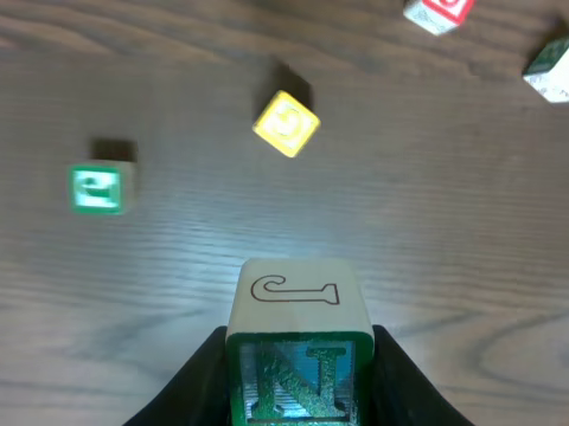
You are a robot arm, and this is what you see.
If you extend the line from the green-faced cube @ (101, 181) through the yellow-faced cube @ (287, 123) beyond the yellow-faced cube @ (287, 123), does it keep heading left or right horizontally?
Right
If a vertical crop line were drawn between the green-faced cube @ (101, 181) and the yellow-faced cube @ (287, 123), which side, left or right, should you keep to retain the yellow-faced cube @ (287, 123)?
Right
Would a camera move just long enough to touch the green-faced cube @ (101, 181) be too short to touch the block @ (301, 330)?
No
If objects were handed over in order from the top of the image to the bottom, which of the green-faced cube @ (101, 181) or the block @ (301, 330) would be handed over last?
The block
